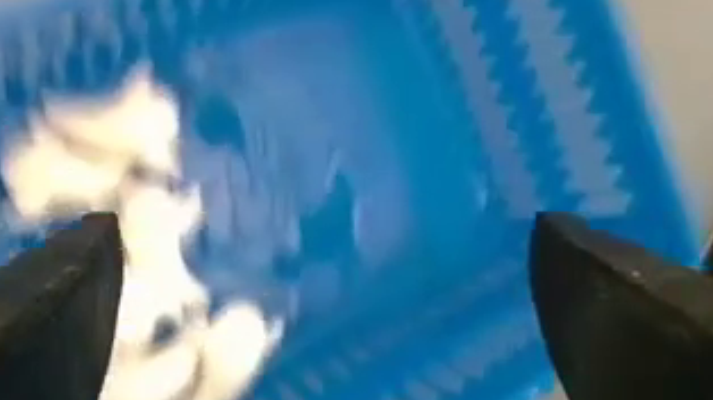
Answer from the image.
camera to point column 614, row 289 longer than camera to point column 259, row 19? no
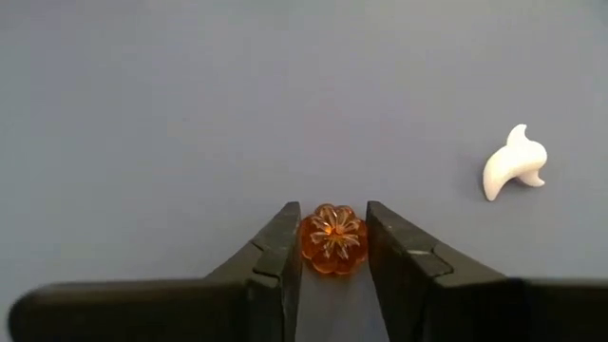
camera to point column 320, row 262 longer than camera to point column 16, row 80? no
